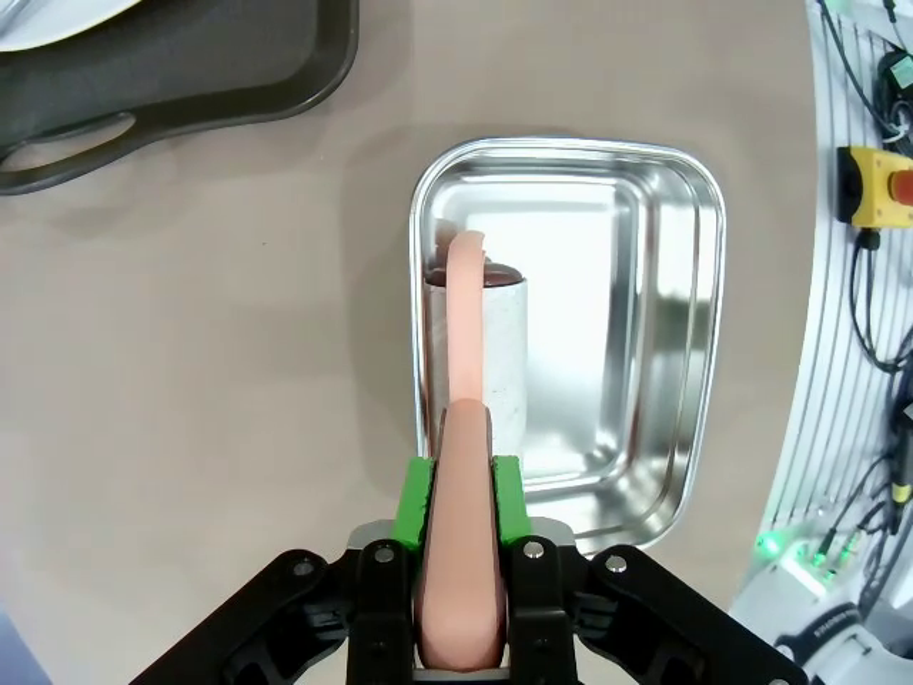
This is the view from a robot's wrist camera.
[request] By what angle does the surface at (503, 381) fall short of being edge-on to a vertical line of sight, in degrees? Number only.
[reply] 69
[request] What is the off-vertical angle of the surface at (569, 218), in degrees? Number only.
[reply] 87
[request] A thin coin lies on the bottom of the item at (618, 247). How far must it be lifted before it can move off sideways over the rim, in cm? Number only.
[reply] 6
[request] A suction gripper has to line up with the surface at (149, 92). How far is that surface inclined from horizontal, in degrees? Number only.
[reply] 3
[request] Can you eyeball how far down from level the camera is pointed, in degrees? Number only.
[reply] 72
